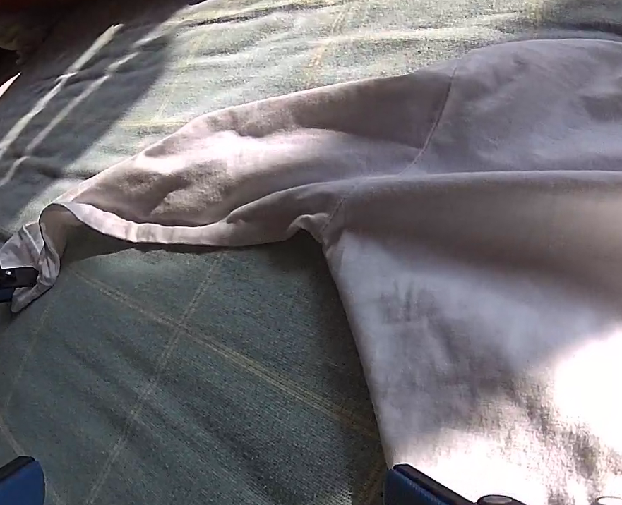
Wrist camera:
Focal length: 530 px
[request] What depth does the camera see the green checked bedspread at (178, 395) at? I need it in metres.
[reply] ~0.289 m
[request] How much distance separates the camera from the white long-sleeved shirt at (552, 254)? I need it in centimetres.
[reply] ~21.9 cm
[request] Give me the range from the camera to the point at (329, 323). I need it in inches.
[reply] ~10.3 in
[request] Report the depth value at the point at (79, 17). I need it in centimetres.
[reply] ~76.2 cm
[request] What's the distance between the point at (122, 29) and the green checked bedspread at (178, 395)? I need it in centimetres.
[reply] ~52.9 cm
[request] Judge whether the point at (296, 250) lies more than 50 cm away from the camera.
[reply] no
